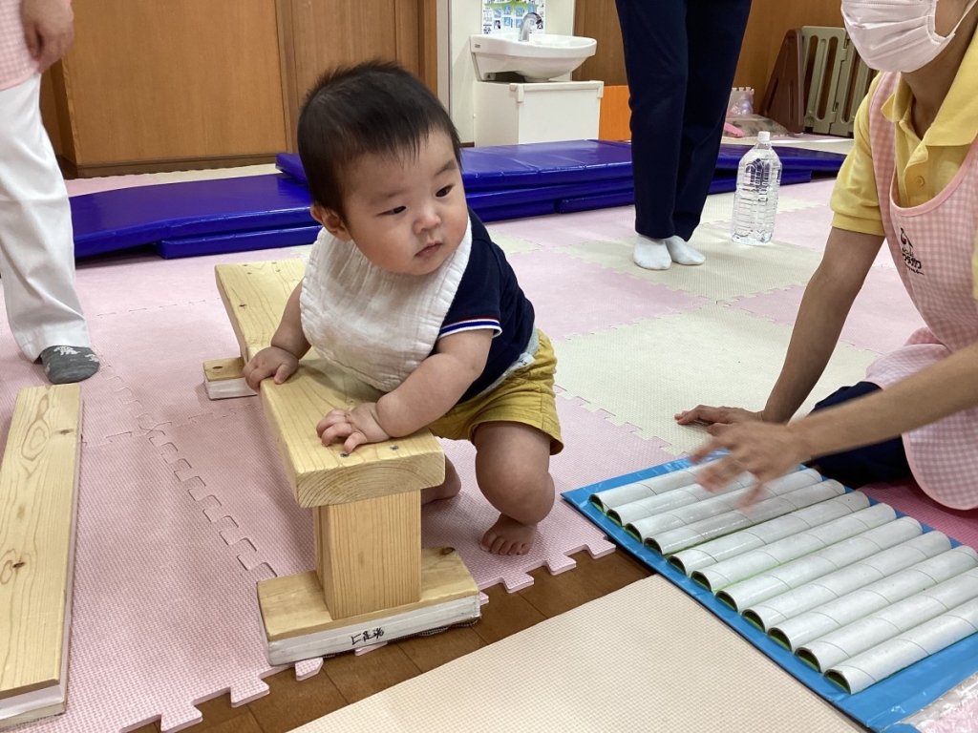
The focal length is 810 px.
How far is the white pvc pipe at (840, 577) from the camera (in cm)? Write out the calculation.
Edges: (746, 618), (938, 532)
Physical size ≈ 26.4 cm
Size in the image = √((938 - 746)² + (618 - 532)²) = 210 px
Distance = focal length × physical size / size in the image = 810 × 26.4 / 210 = 101.8 cm
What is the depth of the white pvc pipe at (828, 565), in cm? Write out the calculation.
Edges: (726, 602), (918, 524)
Physical size ≈ 26.6 cm
Size in the image = √((918 - 726)² + (602 - 524)²) = 207 px
Distance = focal length × physical size / size in the image = 810 × 26.6 / 207 = 104.1 cm
